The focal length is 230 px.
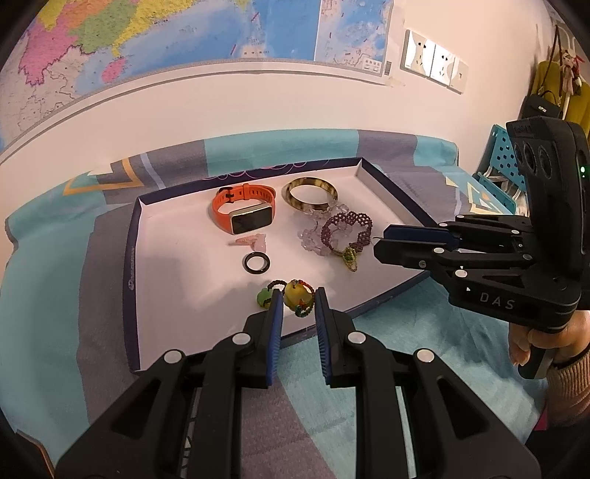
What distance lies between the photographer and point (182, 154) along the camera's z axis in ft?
0.861

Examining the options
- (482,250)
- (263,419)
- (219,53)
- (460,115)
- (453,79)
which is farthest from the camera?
(460,115)

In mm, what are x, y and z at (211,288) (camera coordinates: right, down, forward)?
(-70, 42, 172)

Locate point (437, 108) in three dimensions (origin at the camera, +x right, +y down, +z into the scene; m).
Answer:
(0.331, -0.303, 0.391)

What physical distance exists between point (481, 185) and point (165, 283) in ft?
2.006

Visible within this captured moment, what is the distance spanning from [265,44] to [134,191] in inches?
10.65

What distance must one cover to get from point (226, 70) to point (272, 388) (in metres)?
0.340

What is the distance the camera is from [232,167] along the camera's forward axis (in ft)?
0.996

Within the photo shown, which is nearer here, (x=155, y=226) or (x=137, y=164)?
(x=155, y=226)

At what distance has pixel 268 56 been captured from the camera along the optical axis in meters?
0.229

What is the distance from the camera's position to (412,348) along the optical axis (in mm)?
149

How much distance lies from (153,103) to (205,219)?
0.178 meters

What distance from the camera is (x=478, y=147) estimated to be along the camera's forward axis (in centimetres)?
55.9

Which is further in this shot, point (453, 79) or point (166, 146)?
point (453, 79)

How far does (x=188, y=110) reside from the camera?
24.2 centimetres

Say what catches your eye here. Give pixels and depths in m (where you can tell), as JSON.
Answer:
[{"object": "shallow white tray", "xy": [177, 258], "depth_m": 0.188}, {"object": "yellow bead charm", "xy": [295, 297], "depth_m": 0.122}, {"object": "blue pegboard crate", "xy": [500, 177]}]

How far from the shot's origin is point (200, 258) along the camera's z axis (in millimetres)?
191

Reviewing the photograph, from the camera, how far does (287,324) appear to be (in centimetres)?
16.0
